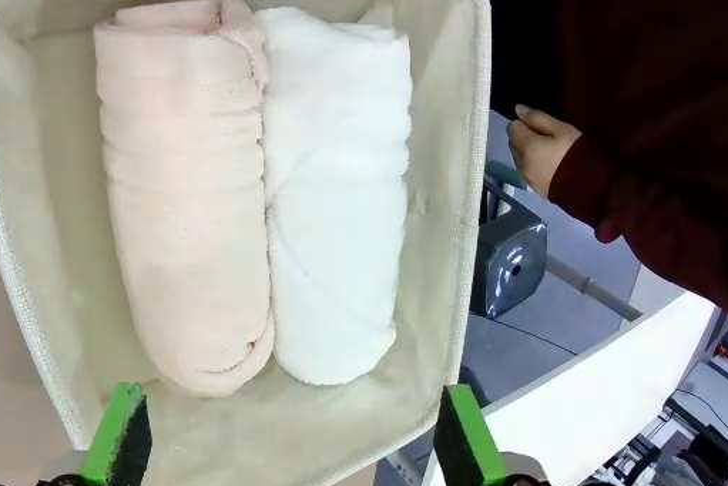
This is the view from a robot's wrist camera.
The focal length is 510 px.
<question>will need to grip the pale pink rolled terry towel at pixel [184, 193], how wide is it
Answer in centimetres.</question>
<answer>7.6</answer>
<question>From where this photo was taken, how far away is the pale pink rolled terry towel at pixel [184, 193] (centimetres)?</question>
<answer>22.0</answer>
